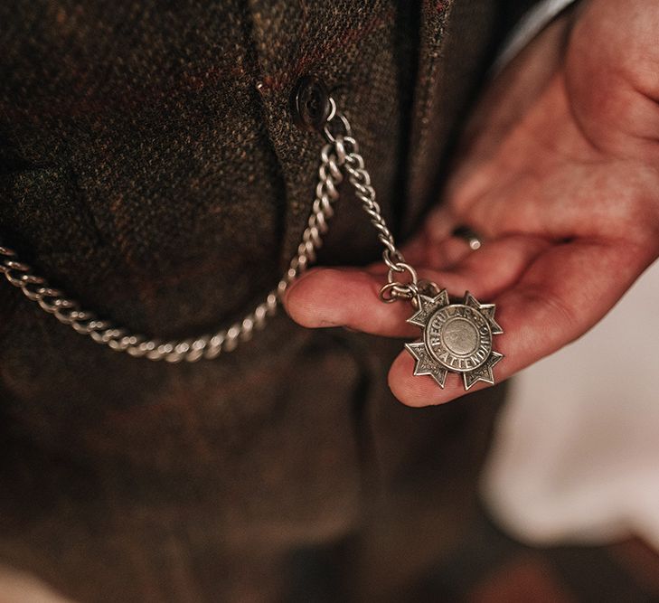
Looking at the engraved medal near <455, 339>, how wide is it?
0.031 meters.
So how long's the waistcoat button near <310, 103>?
0.015 meters.
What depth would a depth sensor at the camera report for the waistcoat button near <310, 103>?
0.243 meters.
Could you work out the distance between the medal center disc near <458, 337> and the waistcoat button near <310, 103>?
0.080 meters.
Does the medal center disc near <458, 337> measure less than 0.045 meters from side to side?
Yes.
